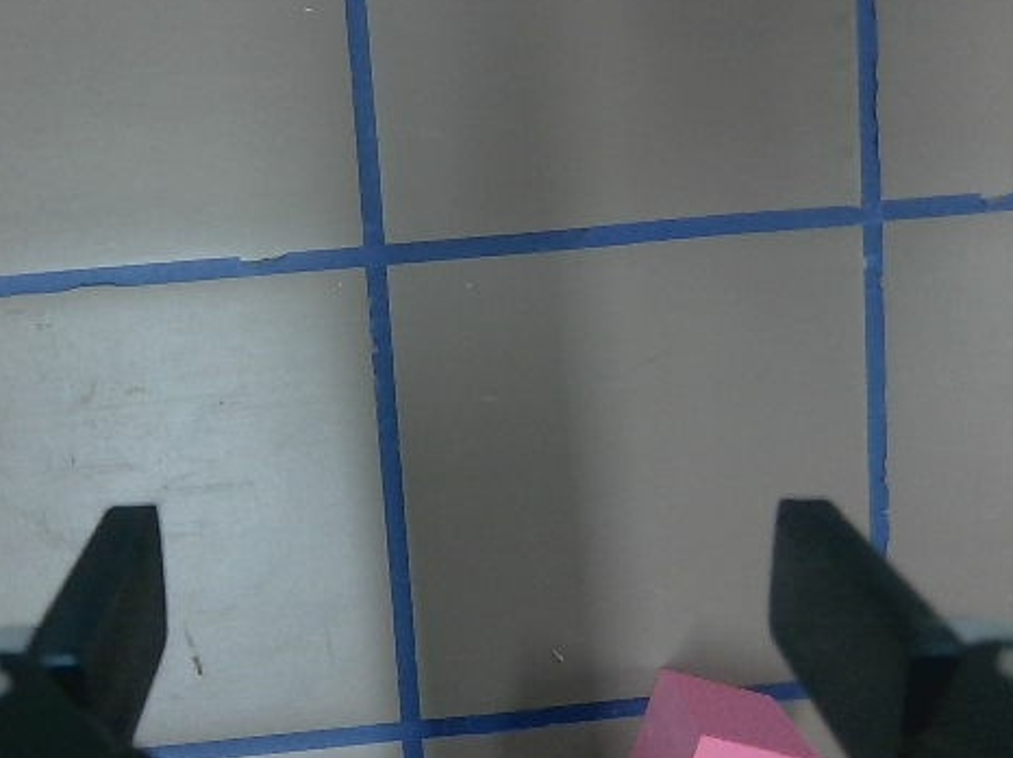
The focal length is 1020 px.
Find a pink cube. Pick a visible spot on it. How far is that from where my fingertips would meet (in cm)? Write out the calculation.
Where the fingertips would meet: at (467, 523), depth ≈ 15.9 cm
Pink cube: at (716, 741), depth ≈ 44.4 cm
Forward = object depth − fingertip depth = 44.4 − 15.9 = 28.5 cm
Right of the fingertips ≈ 12.9 cm
Down from the fingertips ≈ 16.5 cm
Total distance = √(forward² + right² + down²) = √(28.5² + 12.9² + 16.5²) = 35.4 cm
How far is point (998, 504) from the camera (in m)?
0.504
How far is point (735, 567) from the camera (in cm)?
50.2
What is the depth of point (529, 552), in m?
0.496
